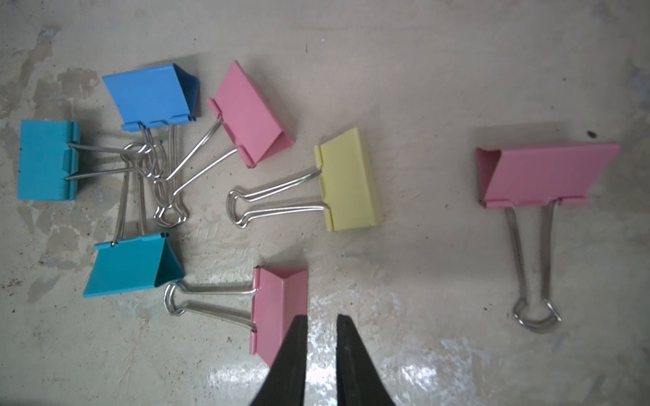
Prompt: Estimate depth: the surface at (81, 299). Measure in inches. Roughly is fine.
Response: 7 inches

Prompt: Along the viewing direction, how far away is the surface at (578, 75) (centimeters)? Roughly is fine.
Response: 13 centimeters

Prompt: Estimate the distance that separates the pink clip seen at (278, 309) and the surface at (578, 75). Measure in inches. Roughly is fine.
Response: 8 inches

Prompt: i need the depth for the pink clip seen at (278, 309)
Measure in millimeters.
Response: 128 millimeters

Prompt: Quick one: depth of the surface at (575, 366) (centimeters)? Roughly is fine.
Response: 13 centimeters

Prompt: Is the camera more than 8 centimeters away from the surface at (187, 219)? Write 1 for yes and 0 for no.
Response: 1

